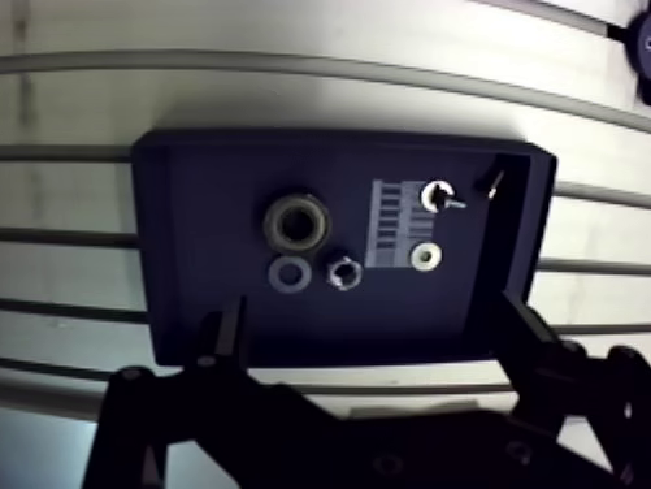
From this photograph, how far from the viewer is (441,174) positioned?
25.7 centimetres

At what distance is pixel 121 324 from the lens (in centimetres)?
28.3

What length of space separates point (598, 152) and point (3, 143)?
1.132ft

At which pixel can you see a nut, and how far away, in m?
(343, 273), 0.268 m

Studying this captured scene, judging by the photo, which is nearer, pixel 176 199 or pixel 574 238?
pixel 176 199

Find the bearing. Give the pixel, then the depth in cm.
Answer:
(298, 224), 25.8 cm

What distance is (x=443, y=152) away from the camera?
25.2cm

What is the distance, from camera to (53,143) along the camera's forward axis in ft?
0.764

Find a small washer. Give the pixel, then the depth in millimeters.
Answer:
[424,256], 276 millimeters

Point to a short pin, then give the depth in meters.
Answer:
(494, 184), 0.255 meters

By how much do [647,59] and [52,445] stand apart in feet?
1.561

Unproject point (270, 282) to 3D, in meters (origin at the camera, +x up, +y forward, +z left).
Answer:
(-0.021, 0.269, 0.030)

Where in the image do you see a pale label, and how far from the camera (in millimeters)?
(390,221), 265 millimeters

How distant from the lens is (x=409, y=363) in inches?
11.00

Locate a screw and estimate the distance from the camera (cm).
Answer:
(438, 195), 25.9 cm

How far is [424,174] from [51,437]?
310mm

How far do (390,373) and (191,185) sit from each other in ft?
0.573

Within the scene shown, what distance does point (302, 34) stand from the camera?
0.744 ft

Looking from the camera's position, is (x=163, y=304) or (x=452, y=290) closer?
(x=163, y=304)

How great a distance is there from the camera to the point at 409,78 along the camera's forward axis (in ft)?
0.812

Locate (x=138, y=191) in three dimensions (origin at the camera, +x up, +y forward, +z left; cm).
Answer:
(2.5, 21.9, 8.6)

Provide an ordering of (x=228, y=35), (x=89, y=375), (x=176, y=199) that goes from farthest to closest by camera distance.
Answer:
(x=89, y=375) > (x=176, y=199) > (x=228, y=35)

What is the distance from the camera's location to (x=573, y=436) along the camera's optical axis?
0.363 metres
